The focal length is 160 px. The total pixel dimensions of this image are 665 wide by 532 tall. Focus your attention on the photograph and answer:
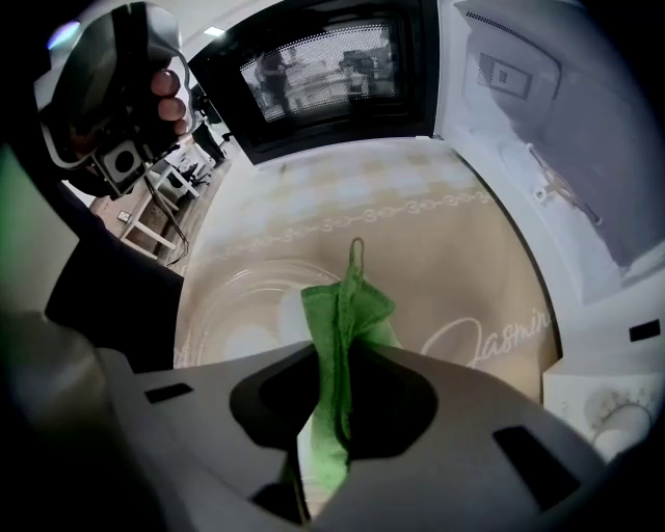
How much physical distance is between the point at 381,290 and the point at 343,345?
6.1 centimetres

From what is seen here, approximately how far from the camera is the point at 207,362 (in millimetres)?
136

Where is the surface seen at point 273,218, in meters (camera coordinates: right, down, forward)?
(-0.084, -0.063, 0.205)

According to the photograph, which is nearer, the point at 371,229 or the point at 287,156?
the point at 371,229

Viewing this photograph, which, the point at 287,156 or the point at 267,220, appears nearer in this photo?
the point at 267,220

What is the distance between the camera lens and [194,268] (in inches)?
8.19

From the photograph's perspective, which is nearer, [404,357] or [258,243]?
[404,357]

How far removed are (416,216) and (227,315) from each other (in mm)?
240

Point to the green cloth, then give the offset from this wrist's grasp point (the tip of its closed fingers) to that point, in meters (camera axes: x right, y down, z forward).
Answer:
(344,313), offset (0.013, -0.021, -0.009)

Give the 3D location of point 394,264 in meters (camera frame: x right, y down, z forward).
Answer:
(0.056, 0.000, 0.141)

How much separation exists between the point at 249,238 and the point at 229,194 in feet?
0.548

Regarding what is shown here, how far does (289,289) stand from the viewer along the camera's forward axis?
15.2cm

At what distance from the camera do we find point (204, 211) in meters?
1.623

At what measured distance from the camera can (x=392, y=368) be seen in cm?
6.5

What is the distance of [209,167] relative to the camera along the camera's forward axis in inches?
88.16

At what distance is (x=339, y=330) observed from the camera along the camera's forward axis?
9.6cm

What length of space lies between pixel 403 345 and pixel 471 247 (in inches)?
4.62

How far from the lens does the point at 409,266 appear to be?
13.7 centimetres
